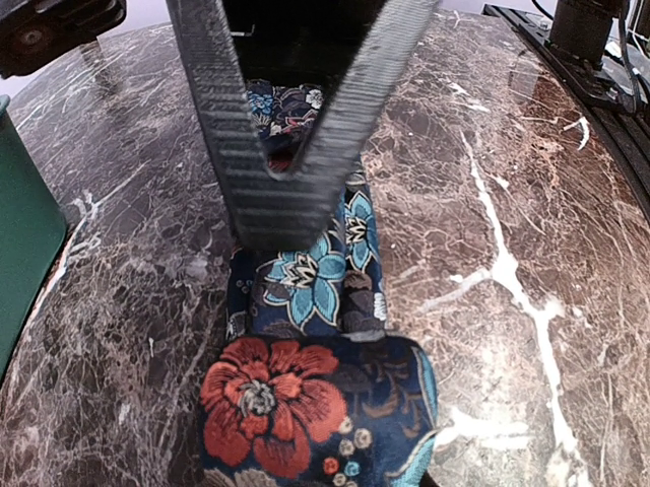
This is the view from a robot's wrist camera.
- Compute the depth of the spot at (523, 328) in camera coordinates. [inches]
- 4.6 in.
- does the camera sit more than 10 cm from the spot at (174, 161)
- Yes.
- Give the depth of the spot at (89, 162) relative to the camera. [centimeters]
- 20.7 cm.
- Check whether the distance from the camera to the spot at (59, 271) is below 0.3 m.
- Yes.
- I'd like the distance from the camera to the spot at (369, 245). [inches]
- 5.3 in.
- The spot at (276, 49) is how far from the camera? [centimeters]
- 10.7 cm.
